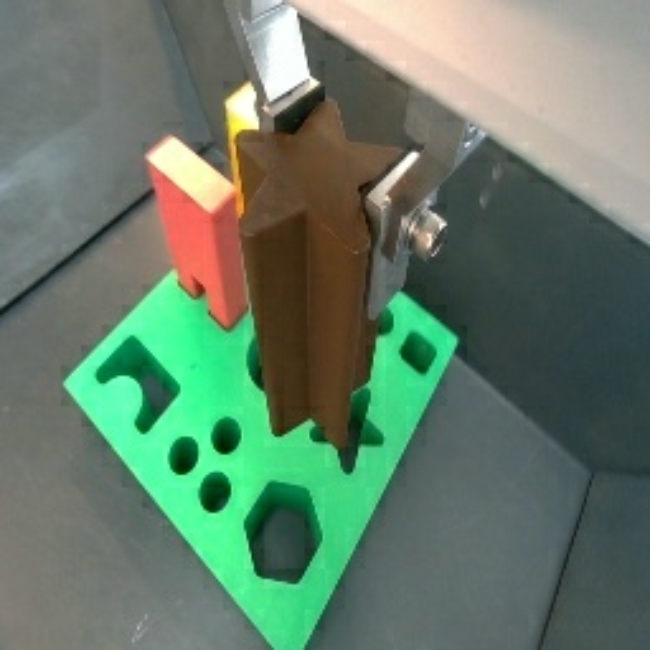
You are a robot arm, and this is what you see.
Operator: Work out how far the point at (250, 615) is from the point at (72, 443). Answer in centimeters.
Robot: 19.8 cm.
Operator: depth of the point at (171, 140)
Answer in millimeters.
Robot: 276 mm.
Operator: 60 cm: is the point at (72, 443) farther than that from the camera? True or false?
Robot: False.
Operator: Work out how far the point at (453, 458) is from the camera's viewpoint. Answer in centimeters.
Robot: 35.1 cm.
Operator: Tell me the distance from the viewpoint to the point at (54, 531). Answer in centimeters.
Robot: 30.4 cm.
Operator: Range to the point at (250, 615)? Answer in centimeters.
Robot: 24.6 cm.
